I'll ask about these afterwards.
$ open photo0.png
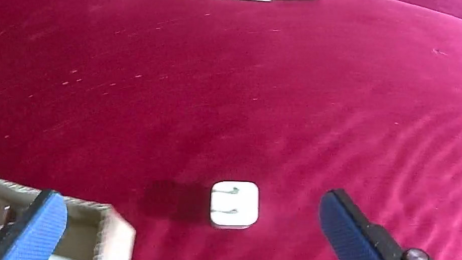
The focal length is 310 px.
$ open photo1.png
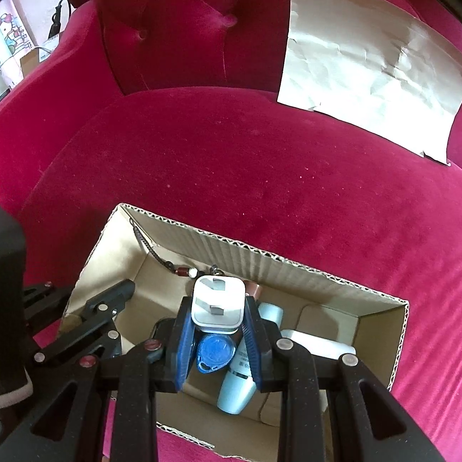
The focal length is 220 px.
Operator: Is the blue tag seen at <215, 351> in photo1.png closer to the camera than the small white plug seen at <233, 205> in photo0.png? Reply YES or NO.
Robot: YES
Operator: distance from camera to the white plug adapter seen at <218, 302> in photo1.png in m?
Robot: 0.108
